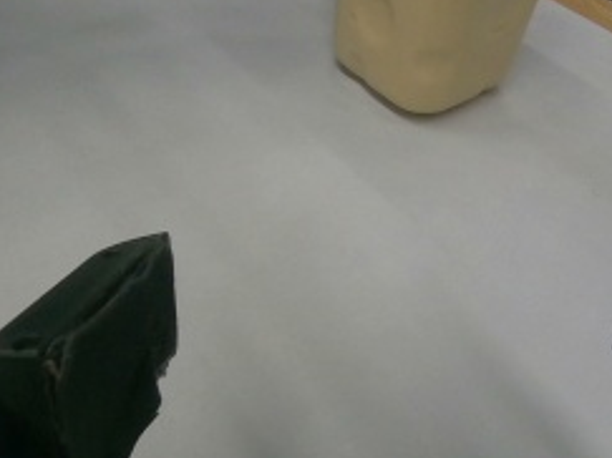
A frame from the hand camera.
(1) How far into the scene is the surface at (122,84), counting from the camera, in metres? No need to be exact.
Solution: Looks like 0.29 m.
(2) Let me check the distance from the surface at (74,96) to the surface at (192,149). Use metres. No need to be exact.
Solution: About 0.07 m apart.
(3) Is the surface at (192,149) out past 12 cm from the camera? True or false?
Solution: True.
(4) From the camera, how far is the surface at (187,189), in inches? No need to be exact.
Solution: It's roughly 10 in from the lens.
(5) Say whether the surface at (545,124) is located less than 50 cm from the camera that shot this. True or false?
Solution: True.
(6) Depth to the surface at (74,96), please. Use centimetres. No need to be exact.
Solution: Close to 28 cm.
